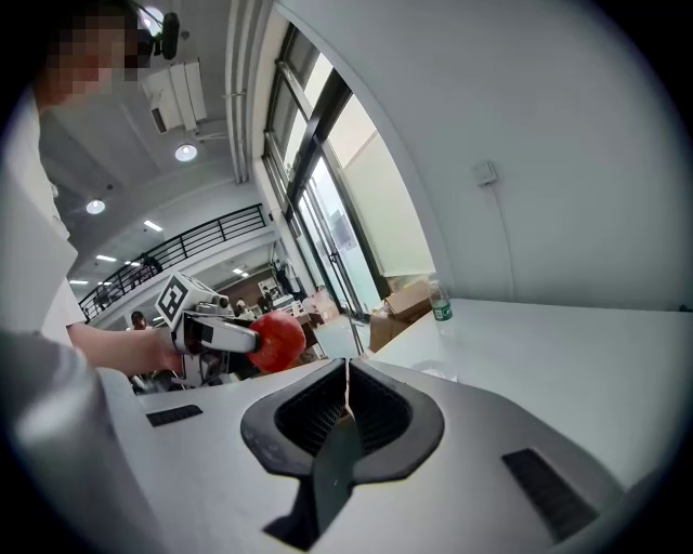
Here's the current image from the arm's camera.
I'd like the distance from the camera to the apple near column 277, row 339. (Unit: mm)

I'd say 178 millimeters.

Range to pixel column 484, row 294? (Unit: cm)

About 63.2 centimeters.

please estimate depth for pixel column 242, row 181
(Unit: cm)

Maybe 403.3 centimeters.

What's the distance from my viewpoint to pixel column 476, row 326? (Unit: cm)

Pixel column 476, row 326 sits about 47.1 centimeters away.

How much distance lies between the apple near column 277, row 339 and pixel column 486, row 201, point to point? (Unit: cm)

Around 78.5 centimeters, point to point.

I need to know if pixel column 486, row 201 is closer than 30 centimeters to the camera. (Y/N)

N

